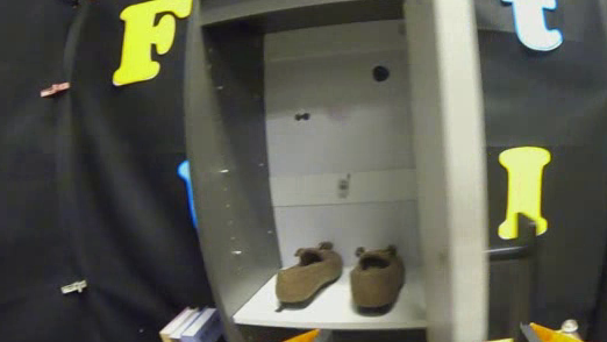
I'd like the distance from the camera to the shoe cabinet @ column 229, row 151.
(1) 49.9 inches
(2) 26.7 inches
2
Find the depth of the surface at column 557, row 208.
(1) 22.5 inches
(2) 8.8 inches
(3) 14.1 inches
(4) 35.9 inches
4
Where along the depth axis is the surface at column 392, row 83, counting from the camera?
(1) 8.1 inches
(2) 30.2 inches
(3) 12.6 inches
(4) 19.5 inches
2
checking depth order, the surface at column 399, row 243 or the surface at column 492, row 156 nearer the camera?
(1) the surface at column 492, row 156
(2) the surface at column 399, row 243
2
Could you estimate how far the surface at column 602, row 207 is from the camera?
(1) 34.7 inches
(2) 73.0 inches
1
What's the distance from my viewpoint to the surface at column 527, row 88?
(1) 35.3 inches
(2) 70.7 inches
1
